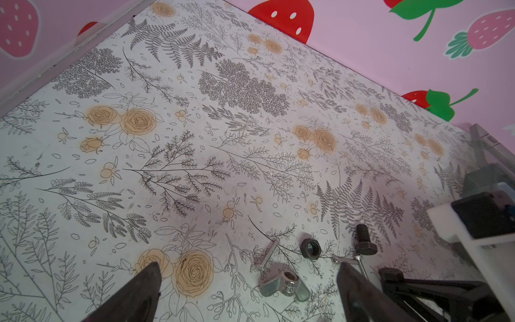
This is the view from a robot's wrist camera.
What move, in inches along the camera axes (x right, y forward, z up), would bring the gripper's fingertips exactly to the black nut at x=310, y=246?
(2.8, 4.9, -1.6)
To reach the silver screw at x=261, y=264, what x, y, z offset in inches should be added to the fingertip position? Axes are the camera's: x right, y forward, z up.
(0.4, 4.1, -2.0)
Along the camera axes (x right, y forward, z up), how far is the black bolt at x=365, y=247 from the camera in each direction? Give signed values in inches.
(5.6, 8.8, -3.7)
